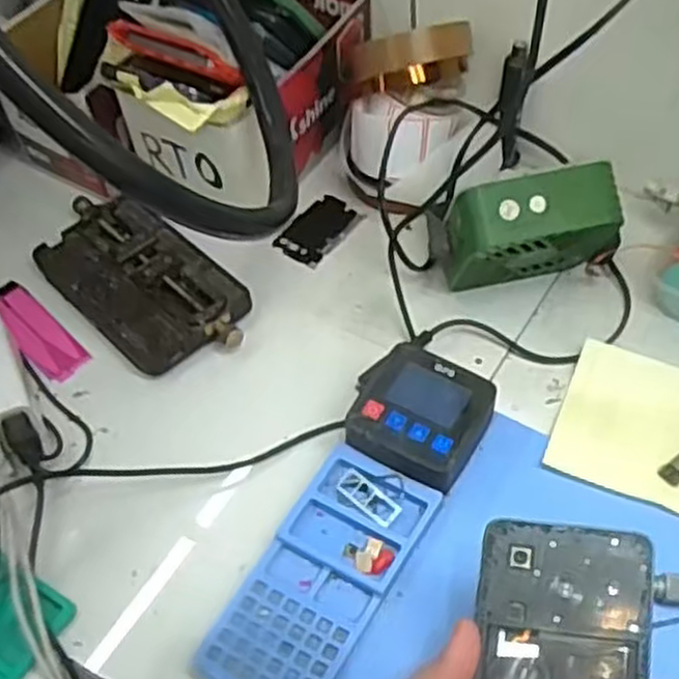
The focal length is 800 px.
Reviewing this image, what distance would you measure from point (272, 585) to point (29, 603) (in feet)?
0.431

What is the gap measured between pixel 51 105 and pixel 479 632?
293mm

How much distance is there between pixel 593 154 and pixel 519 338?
15.0 centimetres

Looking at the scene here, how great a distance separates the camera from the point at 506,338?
530 millimetres

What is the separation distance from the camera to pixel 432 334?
520 millimetres

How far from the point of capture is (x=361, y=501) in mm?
446

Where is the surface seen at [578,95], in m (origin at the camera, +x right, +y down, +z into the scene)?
(0.165, -0.161, 0.578)

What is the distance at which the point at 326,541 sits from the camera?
433 millimetres

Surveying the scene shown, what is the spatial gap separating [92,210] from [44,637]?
1.038ft

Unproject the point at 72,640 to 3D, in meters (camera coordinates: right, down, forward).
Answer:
(-0.145, 0.165, 0.416)

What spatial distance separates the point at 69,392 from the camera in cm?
52.3

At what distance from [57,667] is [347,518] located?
176mm

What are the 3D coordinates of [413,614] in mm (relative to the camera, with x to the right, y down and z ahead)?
(40, 149, 410)

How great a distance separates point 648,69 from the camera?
54.2cm

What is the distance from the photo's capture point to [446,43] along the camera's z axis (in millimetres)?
573

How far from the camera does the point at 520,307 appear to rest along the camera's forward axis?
0.548 m

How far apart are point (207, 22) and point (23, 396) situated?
256mm

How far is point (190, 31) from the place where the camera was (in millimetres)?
527
